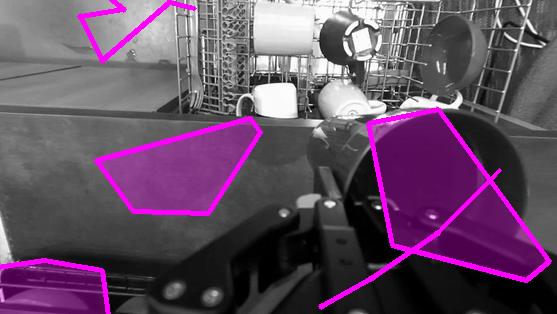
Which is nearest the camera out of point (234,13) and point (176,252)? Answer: Point (176,252)
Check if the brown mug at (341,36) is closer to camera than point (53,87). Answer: Yes
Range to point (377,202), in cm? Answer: 12.8 cm
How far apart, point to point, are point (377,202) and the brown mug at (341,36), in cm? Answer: 43.8 cm
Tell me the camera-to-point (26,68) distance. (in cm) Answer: 102.1 cm
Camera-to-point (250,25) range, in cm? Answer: 56.5 cm
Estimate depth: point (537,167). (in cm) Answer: 43.1 cm
